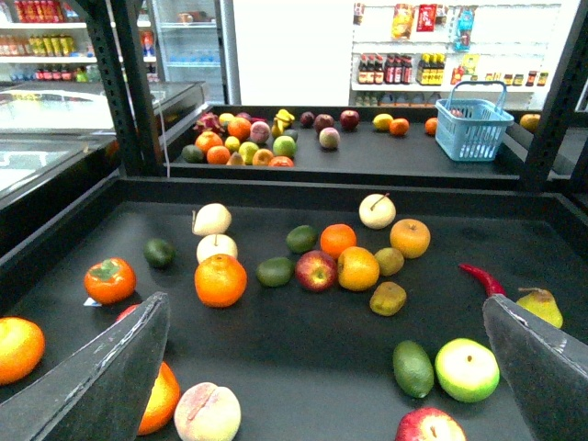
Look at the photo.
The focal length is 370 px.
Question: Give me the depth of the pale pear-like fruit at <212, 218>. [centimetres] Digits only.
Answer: 86.4

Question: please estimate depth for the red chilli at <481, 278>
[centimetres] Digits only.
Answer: 72.8

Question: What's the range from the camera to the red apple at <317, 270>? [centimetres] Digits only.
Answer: 70.4

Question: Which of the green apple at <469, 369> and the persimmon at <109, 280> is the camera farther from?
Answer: persimmon

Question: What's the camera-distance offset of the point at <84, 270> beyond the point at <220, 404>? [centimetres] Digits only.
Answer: 34.7

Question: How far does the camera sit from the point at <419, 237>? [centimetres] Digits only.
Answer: 79.0

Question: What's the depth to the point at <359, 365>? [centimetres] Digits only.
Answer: 58.0

